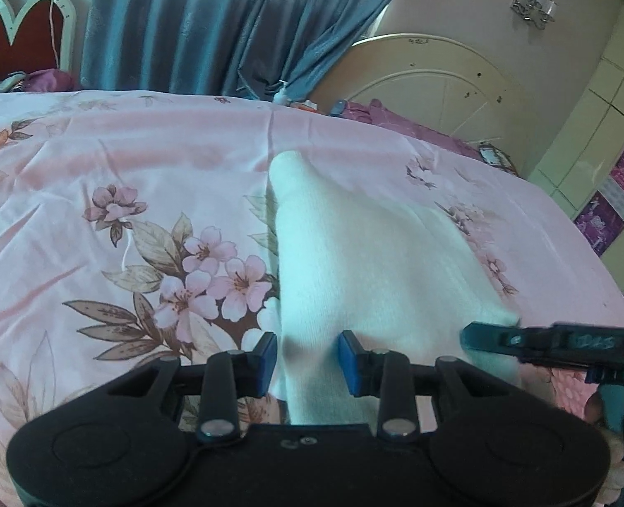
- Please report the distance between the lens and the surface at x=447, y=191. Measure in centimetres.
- I'd say 43.7 cm.
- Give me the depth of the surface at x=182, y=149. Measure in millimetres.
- Somewhere near 276 mm.
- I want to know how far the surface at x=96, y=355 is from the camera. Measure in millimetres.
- The camera is 128 mm from the surface at x=96, y=355.
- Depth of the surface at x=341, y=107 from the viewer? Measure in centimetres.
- It's 147.2 cm away.
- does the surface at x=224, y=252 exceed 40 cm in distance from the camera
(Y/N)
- N
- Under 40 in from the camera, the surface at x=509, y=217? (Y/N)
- Y
